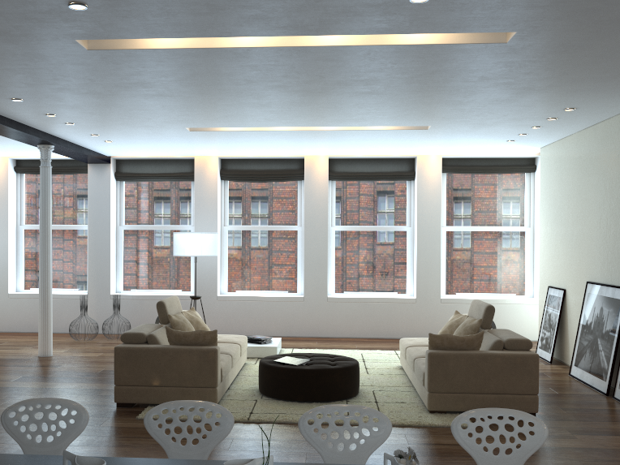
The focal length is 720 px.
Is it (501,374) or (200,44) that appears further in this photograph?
(501,374)

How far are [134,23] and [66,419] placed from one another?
2557 millimetres

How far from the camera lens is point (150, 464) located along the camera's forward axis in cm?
276

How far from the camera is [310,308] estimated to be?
470 inches

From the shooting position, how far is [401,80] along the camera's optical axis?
6.31m

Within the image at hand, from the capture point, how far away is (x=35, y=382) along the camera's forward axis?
7864mm

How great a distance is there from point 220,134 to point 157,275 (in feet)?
12.6

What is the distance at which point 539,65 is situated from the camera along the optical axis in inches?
228

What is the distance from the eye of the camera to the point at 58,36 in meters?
4.85

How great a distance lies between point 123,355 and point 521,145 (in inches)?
261

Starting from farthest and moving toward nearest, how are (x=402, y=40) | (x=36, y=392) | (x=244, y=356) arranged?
(x=244, y=356)
(x=36, y=392)
(x=402, y=40)

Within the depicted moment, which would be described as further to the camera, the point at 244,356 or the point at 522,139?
the point at 522,139

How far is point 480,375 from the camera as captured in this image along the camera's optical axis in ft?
21.9

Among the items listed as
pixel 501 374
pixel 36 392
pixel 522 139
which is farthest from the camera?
pixel 522 139

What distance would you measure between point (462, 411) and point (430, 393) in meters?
0.37

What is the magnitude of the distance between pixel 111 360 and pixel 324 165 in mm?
4766

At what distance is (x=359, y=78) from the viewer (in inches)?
244

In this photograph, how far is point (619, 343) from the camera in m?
7.91

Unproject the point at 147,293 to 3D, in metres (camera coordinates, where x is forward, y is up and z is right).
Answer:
(12.33, -1.06, -2.82)

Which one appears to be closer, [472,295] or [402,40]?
[402,40]

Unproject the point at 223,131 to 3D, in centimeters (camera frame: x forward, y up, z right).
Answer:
(914, 129, -110)

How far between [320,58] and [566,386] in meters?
4.88

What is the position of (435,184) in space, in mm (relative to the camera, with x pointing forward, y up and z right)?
(11911, 779, 2040)
